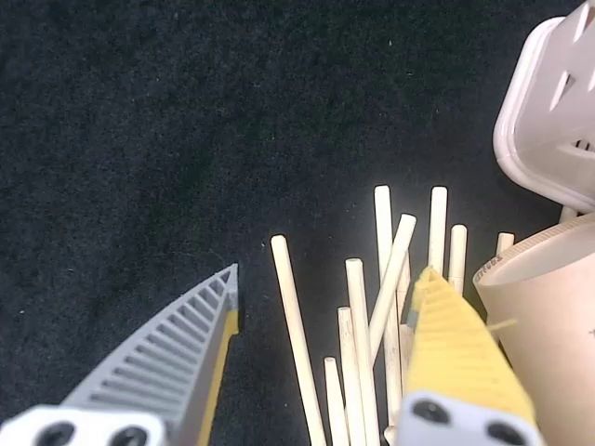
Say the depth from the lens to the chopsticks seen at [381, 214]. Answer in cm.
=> ~16.9 centimeters
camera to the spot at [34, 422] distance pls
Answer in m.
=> ~0.069 meters
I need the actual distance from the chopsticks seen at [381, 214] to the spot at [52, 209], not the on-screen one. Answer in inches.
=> ~5.0 inches
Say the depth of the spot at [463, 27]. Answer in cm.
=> ~17.5 centimeters
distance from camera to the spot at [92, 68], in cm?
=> ~16.7 centimeters
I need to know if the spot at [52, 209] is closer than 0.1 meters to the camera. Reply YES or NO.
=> NO
